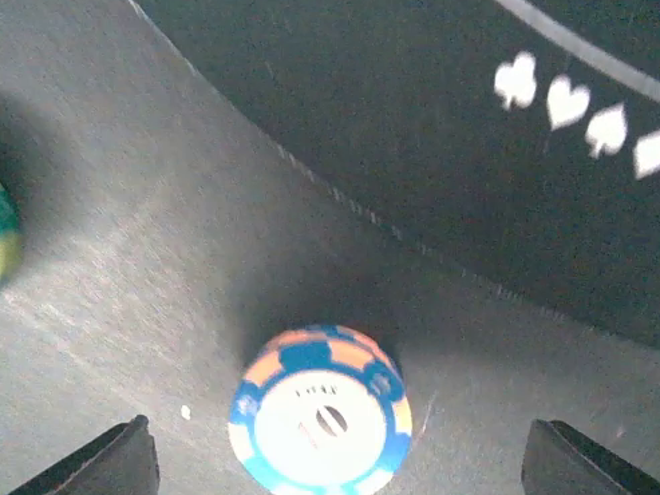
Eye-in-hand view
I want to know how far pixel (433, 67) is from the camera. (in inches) 4.2 in
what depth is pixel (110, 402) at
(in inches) 5.0 in
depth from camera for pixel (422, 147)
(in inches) 4.4 in
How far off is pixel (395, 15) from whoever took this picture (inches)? 4.2 in
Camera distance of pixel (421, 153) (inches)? 4.4 in
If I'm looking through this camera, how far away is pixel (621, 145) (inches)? 4.3 in
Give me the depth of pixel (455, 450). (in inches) 5.0 in
